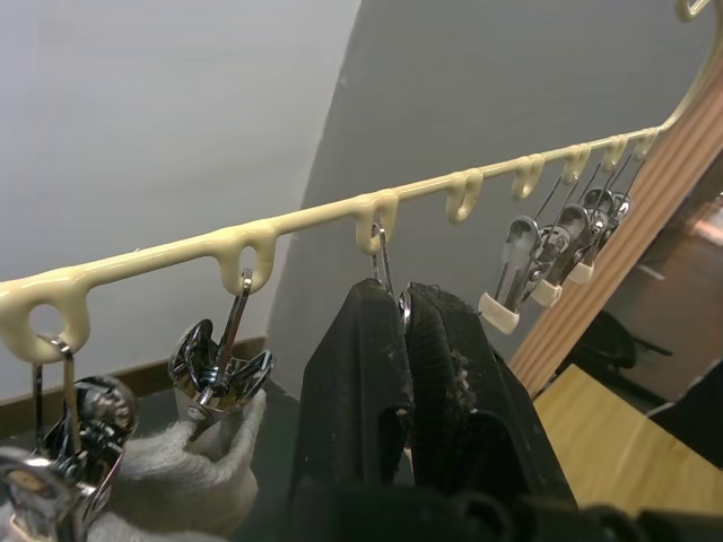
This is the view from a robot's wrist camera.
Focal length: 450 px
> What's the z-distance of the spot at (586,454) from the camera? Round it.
From the lens, the spot at (586,454) is about 42cm away.
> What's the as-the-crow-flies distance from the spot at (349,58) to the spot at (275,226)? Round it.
The straight-line distance between the spot at (349,58) and the spot at (275,226) is 87cm.
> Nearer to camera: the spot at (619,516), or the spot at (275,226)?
From the camera's viewpoint, the closer of the spot at (619,516) and the spot at (275,226) is the spot at (619,516).
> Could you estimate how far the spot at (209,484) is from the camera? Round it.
The estimated depth of the spot at (209,484) from the camera is 13cm.
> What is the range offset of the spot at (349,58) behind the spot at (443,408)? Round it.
The spot at (349,58) sits deeper in the scene than the spot at (443,408), by 81cm.
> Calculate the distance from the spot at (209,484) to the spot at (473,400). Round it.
The real-world distance between the spot at (209,484) and the spot at (473,400) is approximately 10cm.
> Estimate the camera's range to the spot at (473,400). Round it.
The spot at (473,400) lies at roughly 6cm from the camera.
